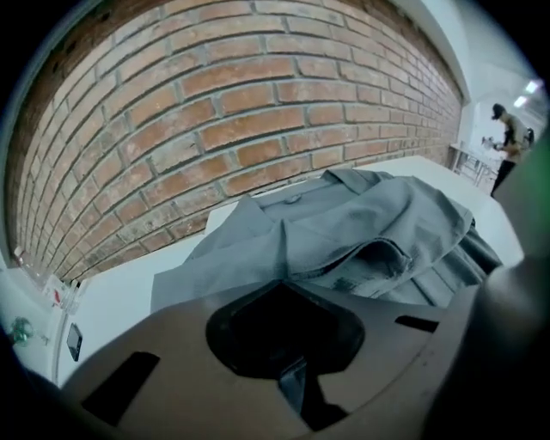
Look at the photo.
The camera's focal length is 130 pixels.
(1) Estimate depth: point <239, 240>. No need to be exact.
Solution: about 7in
(2) What distance separates point <290, 126> from the camera? No need to be exact.
Solution: about 10in
(3) How much extra depth does point <290, 182> have over point <254, 174>? No need to be exact.
Solution: about 2in
(4) Quick one: depth of point <361, 188>? No need to be exact.
Solution: about 9in
(5) Ranking point <351, 272> and point <268, 109> by distance from the camera, which comes out farther?
Solution: point <268, 109>
(6) Determine the distance from point <268, 109> to point <254, 174>. No need to be exact.
Solution: about 6in
